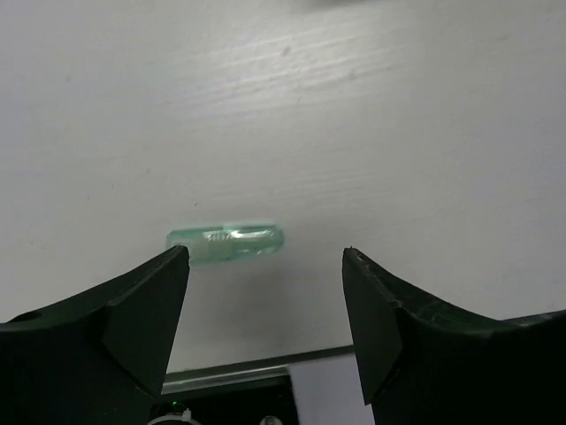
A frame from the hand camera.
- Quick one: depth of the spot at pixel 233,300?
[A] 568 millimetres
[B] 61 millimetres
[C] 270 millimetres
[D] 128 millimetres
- C
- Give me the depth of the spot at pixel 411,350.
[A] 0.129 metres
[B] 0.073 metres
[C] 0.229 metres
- B
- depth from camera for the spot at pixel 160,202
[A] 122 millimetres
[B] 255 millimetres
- B
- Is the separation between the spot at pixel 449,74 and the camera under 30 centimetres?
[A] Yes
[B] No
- A
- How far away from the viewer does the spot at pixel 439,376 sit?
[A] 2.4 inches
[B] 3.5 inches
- A
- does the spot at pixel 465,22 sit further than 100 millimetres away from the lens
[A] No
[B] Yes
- B
